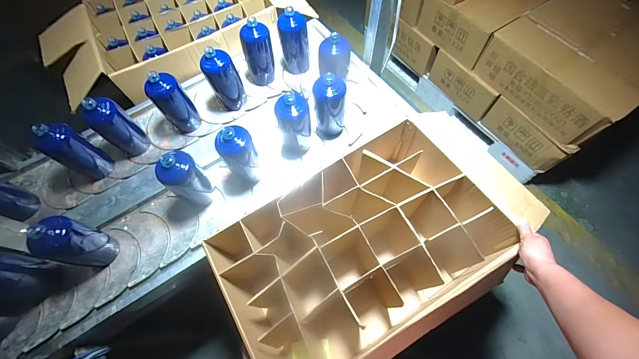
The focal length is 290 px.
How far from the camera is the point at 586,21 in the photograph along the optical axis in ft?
3.808

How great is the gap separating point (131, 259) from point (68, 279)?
0.138m

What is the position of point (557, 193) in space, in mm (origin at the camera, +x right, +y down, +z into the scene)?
(1211, 74, 1461)

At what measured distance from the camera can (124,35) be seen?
885 mm

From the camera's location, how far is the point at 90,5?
92.7 cm

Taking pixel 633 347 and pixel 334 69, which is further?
pixel 334 69

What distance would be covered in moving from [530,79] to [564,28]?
0.838 ft

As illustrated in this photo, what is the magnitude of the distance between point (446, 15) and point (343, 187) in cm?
105.4

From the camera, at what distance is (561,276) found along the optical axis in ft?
1.426

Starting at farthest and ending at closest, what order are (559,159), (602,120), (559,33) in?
(559,159)
(559,33)
(602,120)

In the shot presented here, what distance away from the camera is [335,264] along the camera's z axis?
0.733m

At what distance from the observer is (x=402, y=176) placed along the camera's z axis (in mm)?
642

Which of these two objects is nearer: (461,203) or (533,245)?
(533,245)

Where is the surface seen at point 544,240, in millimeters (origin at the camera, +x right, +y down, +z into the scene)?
(406, 110, 518)

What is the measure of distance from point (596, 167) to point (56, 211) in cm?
210.4

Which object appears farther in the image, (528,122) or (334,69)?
(528,122)

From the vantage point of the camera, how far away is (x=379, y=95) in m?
0.859

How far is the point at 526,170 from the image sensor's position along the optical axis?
4.542 ft

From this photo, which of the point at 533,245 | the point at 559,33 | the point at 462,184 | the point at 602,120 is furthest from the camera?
the point at 559,33

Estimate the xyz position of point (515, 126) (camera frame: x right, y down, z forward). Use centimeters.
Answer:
(88.0, -24.0, 129.1)

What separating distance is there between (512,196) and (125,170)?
3.261ft

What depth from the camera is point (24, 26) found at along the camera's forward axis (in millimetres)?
1286

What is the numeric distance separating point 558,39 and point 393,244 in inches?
42.32
